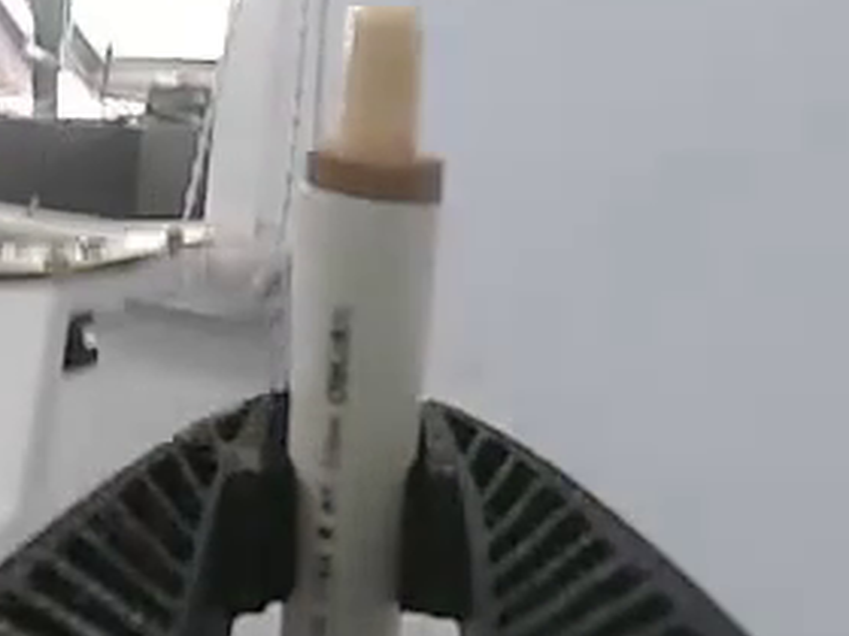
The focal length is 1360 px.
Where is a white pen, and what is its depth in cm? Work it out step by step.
Pixel: (347, 277)
Endpoints: (289, 438), (416, 447)
Span in the image = √((416 − 289)² + (447 − 438)²) = 127 px
Real span ≈ 1.1 cm
Depth = focal length × real span ÷ span in the image = 1360 × 1.1 ÷ 127 = 11.8 cm
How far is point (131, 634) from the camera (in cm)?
9.5
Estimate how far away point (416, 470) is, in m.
0.122
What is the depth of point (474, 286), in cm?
55.8
